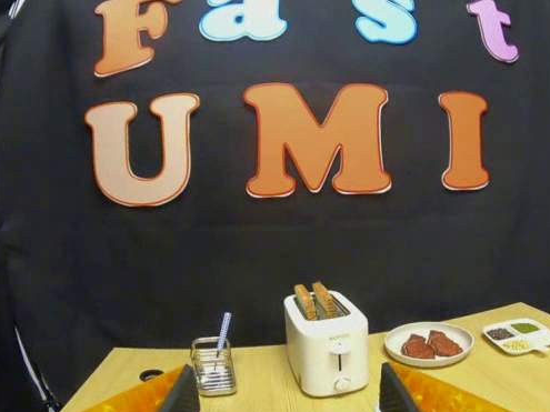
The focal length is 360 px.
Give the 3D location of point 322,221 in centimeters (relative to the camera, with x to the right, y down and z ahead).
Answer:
(11.0, 4.1, 83.5)

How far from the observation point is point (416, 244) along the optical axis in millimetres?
857

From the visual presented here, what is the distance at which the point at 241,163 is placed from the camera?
81.8 centimetres

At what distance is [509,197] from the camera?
0.89m

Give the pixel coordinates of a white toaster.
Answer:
[327,342]

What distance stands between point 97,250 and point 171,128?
376 mm

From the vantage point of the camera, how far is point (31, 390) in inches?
27.36

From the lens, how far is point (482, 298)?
2.888 feet

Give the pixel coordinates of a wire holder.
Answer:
(213, 365)

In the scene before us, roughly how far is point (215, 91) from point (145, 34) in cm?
27.9

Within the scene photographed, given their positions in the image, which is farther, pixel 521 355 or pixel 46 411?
pixel 46 411

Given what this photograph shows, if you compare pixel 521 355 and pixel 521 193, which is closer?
pixel 521 355

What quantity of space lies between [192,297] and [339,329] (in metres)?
0.41

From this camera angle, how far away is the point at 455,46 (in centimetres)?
87.8

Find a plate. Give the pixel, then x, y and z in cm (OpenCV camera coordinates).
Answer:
(456, 333), at (38.7, 31.2, 66.6)

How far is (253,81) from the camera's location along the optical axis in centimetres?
82.1

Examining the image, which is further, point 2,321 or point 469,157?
point 469,157

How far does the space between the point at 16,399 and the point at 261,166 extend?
0.96 meters

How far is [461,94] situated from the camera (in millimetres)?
876

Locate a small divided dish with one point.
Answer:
(519, 337)

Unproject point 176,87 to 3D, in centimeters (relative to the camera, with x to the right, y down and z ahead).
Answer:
(-23.7, -32.6, 80.6)
